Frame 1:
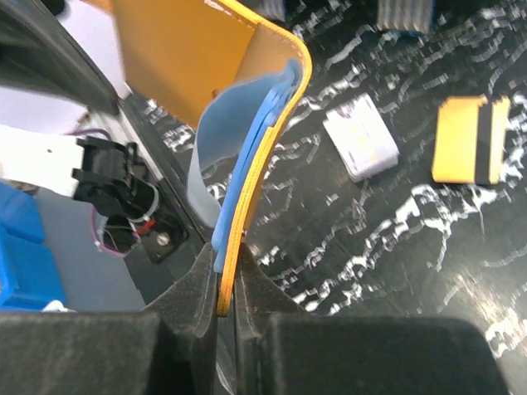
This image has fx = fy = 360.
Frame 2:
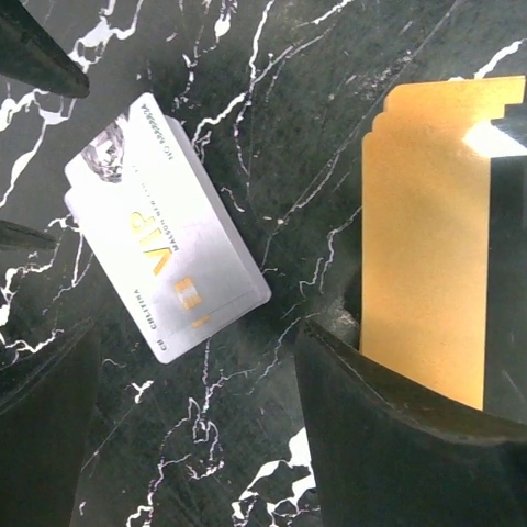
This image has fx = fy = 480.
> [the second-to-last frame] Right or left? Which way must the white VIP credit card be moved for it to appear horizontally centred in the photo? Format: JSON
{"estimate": "left"}
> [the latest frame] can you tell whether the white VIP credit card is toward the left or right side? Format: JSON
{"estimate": "left"}
